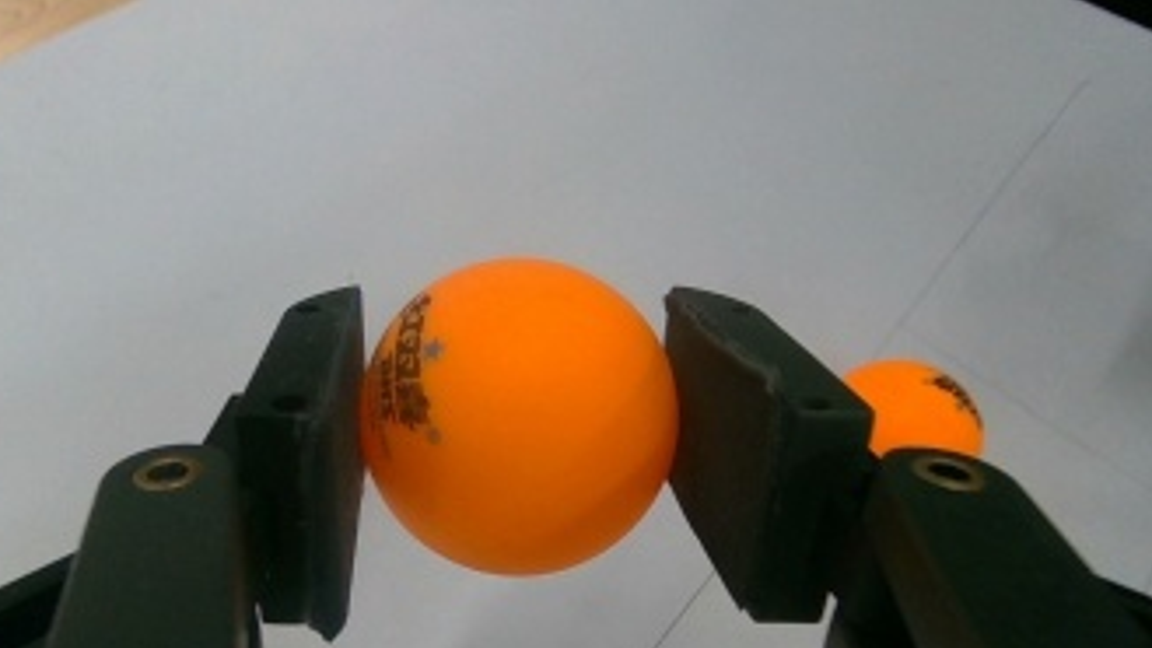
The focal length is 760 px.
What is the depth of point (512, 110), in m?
0.287
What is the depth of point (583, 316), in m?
0.094
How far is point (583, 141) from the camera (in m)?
0.282
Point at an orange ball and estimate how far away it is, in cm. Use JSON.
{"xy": [519, 394], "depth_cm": 8.9}
